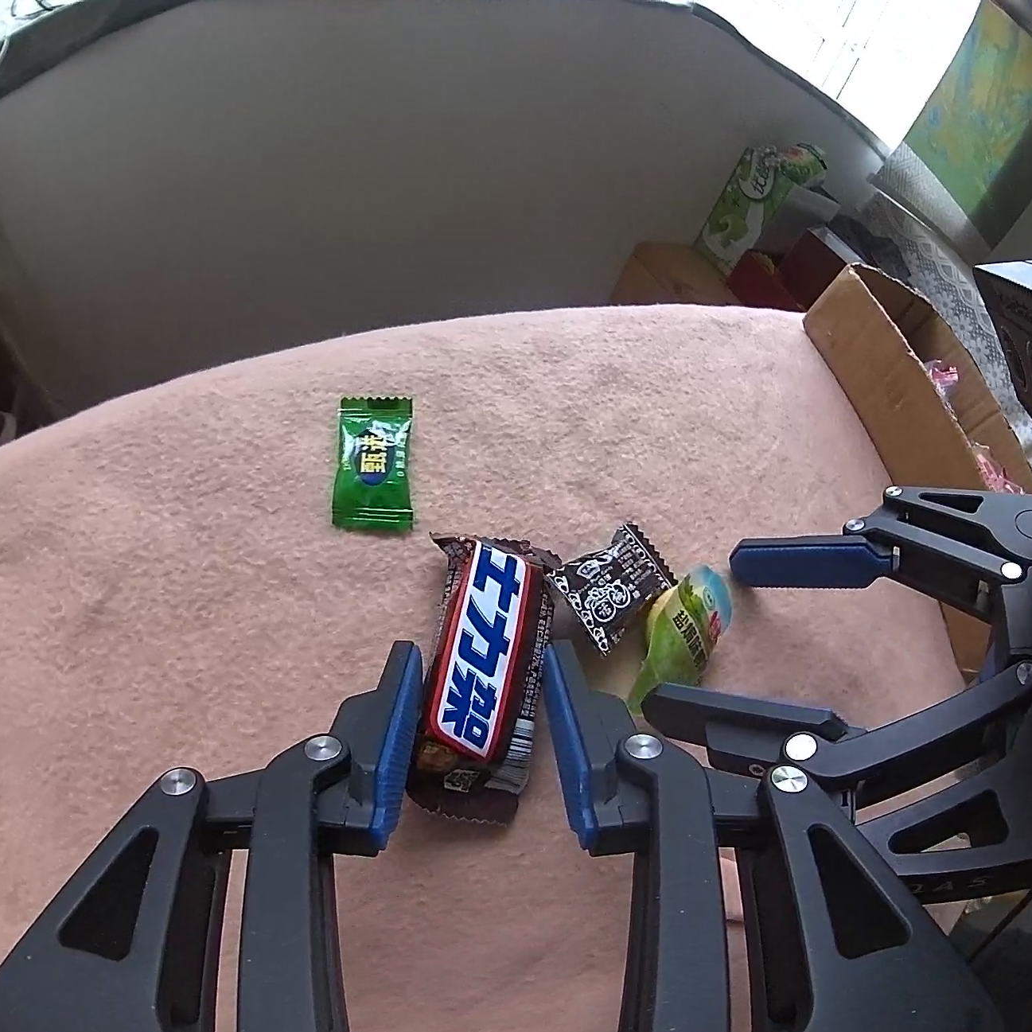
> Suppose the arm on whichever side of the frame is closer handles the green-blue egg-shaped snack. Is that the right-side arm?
Yes
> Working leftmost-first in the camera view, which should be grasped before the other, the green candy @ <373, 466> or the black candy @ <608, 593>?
The green candy
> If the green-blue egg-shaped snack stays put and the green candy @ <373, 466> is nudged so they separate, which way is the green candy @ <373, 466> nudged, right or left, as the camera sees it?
Left
